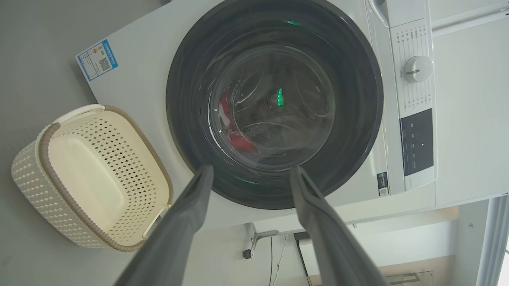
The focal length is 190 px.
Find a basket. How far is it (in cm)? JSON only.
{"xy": [90, 177], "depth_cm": 46.3}
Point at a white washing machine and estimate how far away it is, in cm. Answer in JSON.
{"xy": [234, 129], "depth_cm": 52.5}
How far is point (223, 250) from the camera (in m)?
1.031
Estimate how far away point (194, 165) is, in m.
0.469
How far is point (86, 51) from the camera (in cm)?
44.4
